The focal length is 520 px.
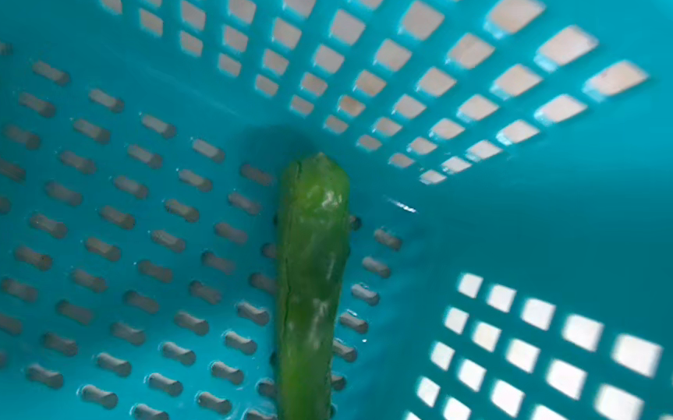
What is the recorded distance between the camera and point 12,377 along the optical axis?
0.147 metres

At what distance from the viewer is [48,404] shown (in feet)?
0.490

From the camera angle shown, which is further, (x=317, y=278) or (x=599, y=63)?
(x=317, y=278)

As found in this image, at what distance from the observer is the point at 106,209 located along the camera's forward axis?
0.498 ft

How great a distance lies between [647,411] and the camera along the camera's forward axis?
10.1cm

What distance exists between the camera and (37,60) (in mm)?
147

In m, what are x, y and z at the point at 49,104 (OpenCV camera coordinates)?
(-0.079, -0.027, 0.149)

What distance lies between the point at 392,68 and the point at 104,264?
96 millimetres

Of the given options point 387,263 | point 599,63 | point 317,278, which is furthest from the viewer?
point 387,263

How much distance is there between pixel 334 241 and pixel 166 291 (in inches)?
2.03

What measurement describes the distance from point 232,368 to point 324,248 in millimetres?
47

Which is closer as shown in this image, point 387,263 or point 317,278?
point 317,278

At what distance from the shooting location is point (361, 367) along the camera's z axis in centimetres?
16.8

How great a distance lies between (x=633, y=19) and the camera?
0.076 meters

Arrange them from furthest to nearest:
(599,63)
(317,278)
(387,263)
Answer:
1. (387,263)
2. (317,278)
3. (599,63)

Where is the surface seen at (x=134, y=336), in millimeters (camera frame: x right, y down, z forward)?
(-58, 34, 154)

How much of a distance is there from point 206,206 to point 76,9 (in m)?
0.060

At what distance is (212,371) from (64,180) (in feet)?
0.218

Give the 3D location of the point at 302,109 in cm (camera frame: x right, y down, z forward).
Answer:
(-0.9, -2.7, 14.8)

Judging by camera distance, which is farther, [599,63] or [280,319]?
[280,319]

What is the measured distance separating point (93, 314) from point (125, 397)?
2.4 centimetres

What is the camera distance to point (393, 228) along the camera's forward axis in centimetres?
16.9

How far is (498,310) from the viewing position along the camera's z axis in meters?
0.144
